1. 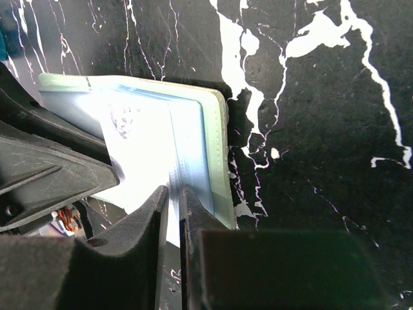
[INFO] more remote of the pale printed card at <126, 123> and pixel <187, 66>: the pale printed card at <126, 123>
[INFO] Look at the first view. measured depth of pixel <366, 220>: 4.0 inches
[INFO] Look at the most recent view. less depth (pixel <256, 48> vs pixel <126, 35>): pixel <256, 48>
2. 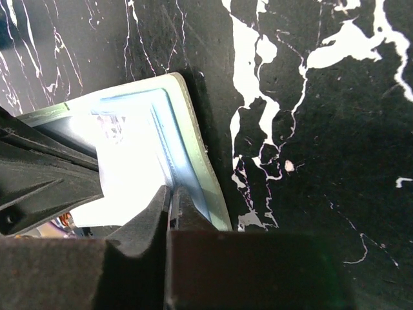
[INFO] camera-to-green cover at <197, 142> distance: 5.1 inches
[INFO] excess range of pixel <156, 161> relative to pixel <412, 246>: 2.1 inches
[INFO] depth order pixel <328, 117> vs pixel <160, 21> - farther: pixel <160, 21>
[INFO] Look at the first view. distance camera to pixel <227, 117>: 4.8 inches
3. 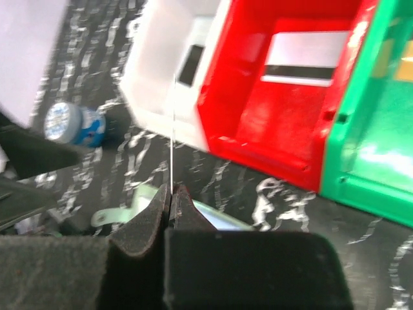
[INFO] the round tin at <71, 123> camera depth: 16.0 inches
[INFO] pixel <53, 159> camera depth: 11.6 inches
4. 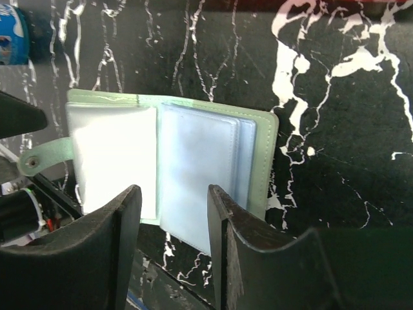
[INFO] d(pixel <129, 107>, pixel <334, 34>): 5.1 inches
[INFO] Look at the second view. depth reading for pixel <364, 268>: 4.2 inches
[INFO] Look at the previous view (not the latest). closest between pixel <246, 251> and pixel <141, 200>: pixel <246, 251>
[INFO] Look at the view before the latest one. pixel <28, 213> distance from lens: 8.3 inches
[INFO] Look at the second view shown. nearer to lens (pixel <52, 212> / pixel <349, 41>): pixel <349, 41>
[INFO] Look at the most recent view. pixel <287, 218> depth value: 6.4 inches
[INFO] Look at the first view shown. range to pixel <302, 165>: 4.3 inches
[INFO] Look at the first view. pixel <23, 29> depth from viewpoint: 9.3 inches
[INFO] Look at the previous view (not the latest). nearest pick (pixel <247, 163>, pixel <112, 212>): pixel <247, 163>
